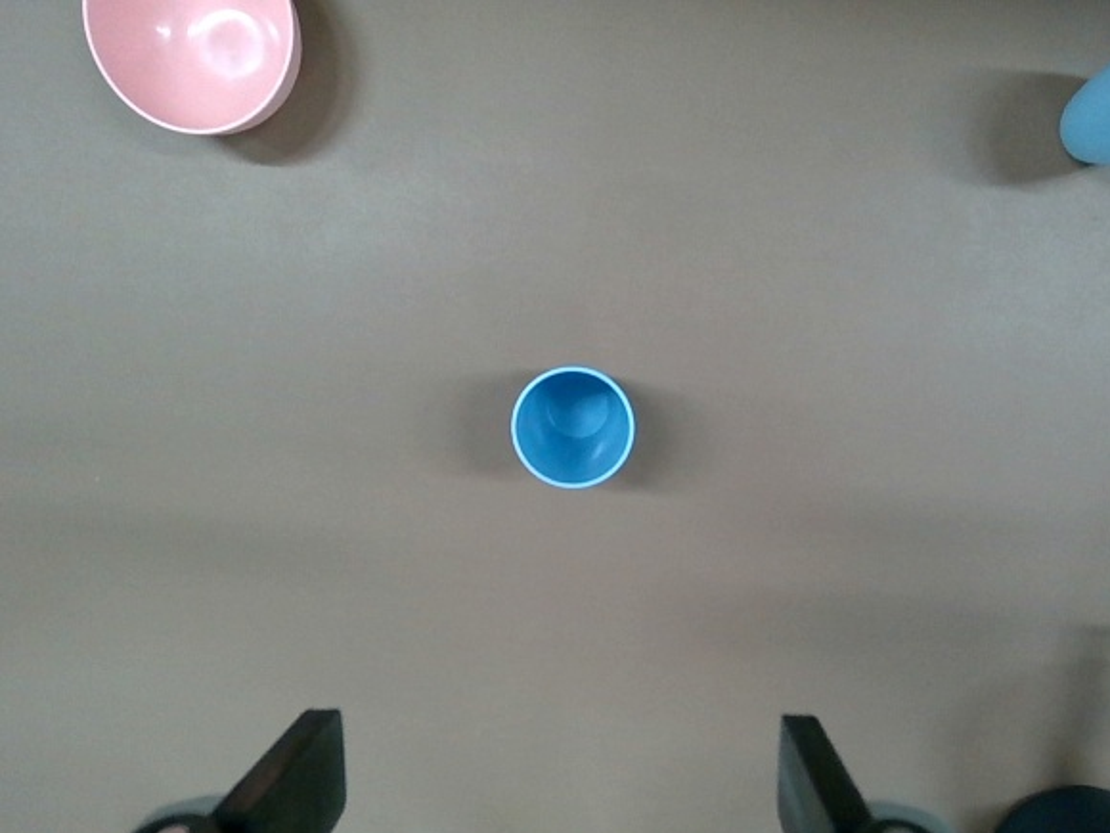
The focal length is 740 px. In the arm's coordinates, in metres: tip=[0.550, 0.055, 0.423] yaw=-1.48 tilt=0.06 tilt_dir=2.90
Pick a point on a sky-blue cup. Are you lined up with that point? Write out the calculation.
Sky-blue cup: pixel (571, 420)
Where the gripper would land: (605, 465)
Gap right in the picture ≈ -0.028 m
Gap up in the picture ≈ 0.021 m
Picture right, in the arm's axes = (cos(yaw), sin(yaw)) = (cos(-1.48), sin(-1.48)) = (0.091, -0.996)
Picture up, in the arm's axes = (-sin(yaw), cos(yaw)) = (0.996, 0.091)
Move = gap right × picture right + gap up × picture up = -0.028 × (0.091, -0.996) + 0.021 × (0.996, 0.091) = (0.018, 0.030) m
Target = tip + move = (0.550, 0.055) + (0.018, 0.030) = (0.568, 0.085) m
Distance to move = √(0.018² + 0.030²) = 0.035 m
Lined up (within 0.02 m)? 0.035 ≥ 0.02, so no
